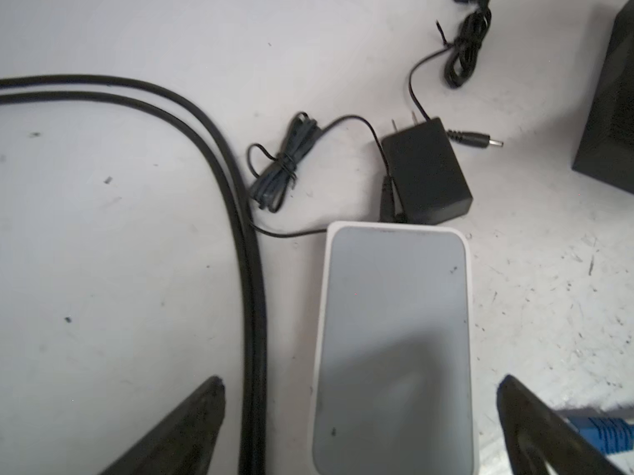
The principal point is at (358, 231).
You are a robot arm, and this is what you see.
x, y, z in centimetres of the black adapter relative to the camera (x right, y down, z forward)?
[3.8, -1.6, 14.4]
